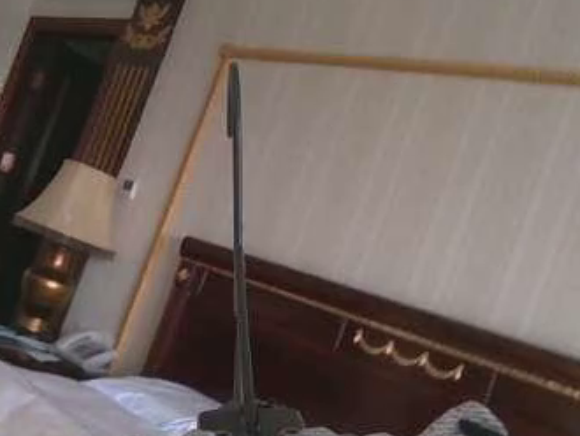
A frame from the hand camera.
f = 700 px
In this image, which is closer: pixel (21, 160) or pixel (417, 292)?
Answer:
pixel (417, 292)
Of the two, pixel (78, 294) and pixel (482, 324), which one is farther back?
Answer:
pixel (78, 294)
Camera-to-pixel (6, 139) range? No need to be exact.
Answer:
370 cm
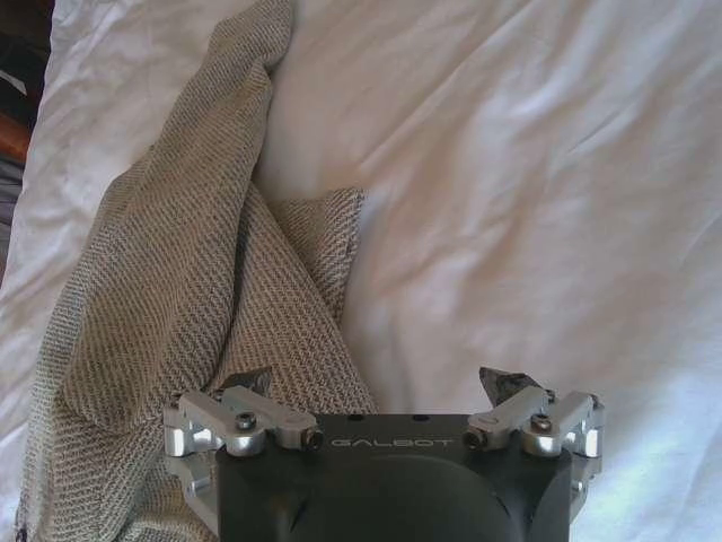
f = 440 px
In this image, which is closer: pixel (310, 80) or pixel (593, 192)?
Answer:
pixel (593, 192)
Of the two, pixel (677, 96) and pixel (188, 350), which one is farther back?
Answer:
pixel (188, 350)
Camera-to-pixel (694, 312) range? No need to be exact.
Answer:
20 cm
